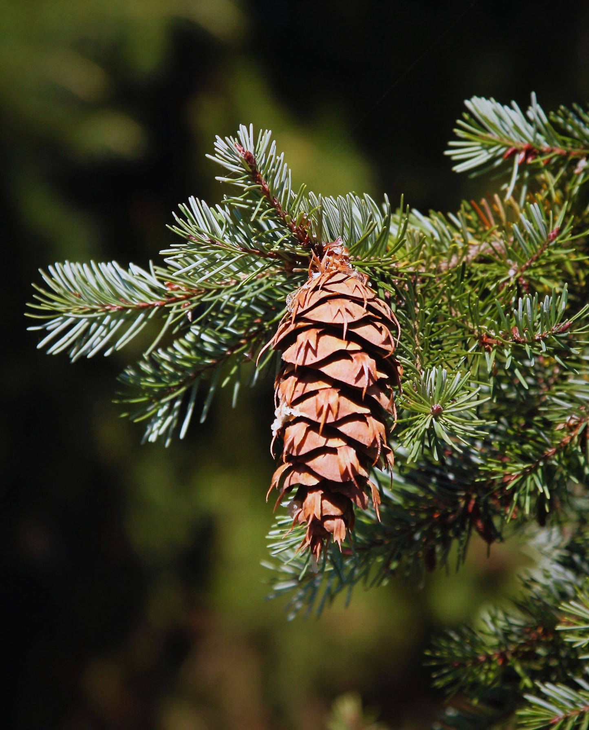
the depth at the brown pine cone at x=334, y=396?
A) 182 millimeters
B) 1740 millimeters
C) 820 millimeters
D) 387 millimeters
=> A
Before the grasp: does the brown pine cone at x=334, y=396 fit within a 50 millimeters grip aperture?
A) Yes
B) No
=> A
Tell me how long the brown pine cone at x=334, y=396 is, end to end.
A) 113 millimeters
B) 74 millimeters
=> B
